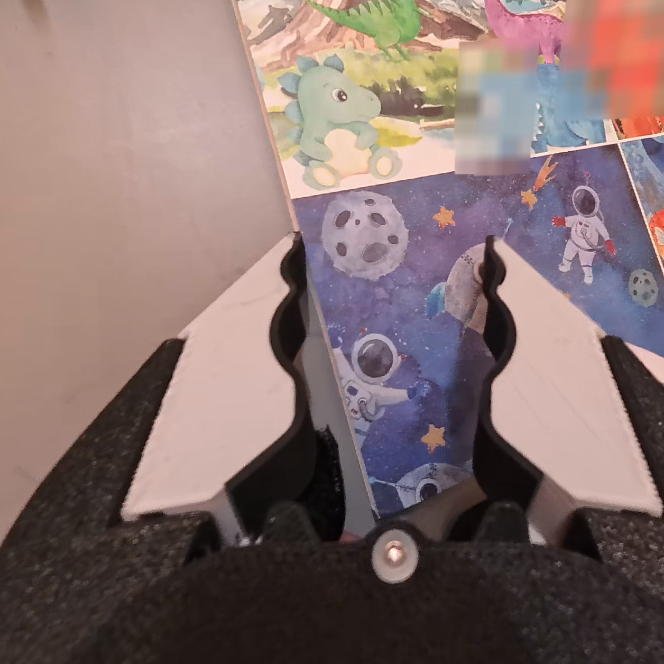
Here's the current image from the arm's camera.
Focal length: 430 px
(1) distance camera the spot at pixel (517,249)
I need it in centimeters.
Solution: 16.5 centimeters or so.
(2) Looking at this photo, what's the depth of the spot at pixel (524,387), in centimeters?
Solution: Maybe 7.6 centimeters.
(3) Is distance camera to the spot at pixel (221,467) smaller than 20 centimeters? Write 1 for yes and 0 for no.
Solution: 1
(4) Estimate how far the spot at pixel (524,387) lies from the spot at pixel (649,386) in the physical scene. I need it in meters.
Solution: It's about 0.024 meters.
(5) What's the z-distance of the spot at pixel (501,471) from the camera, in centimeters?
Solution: 7.2 centimeters.
